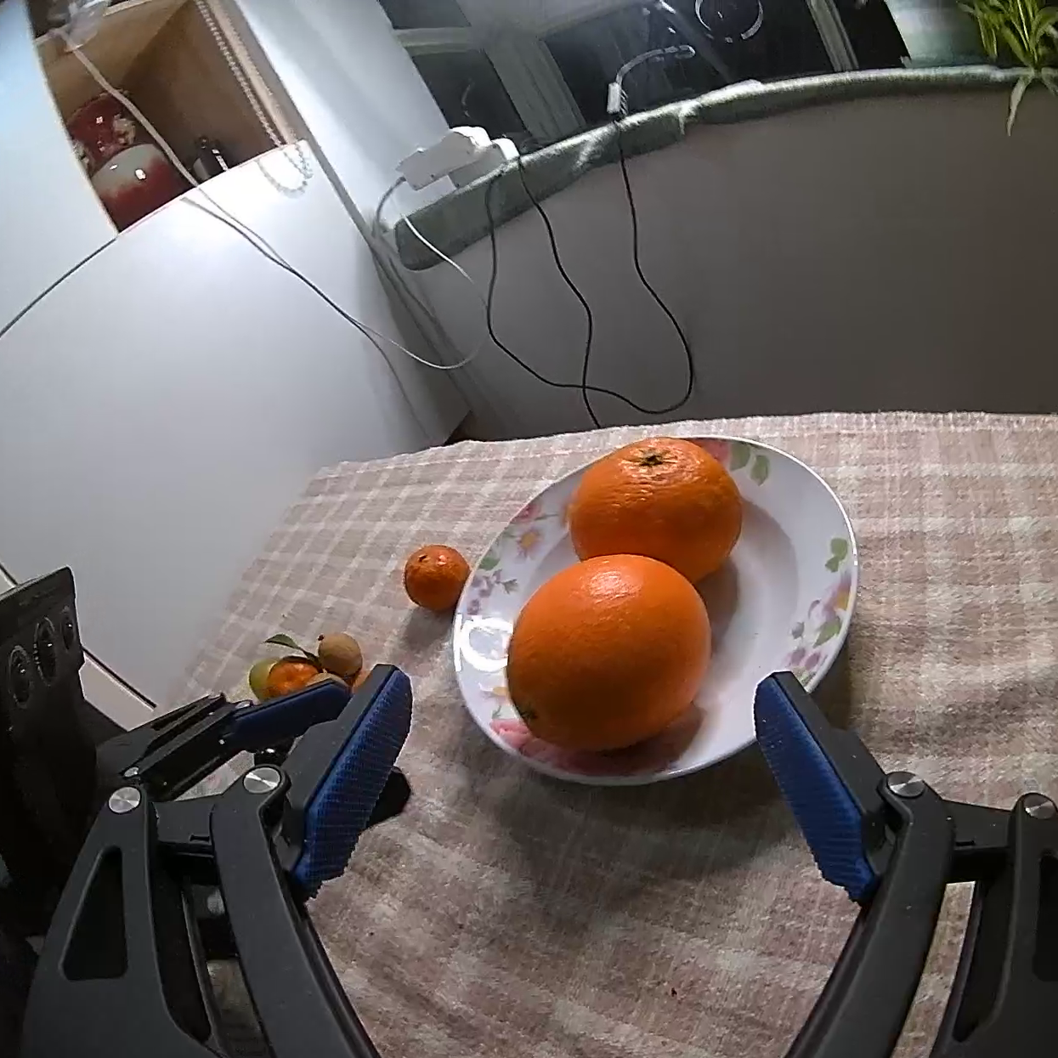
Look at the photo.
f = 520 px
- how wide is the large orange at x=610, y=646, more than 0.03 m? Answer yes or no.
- Yes
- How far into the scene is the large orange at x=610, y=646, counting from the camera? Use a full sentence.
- Relative to the camera, the large orange at x=610, y=646 sits at a depth of 0.151 m.
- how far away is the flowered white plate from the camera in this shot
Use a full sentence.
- Relative to the camera, the flowered white plate sits at a depth of 0.200 m.
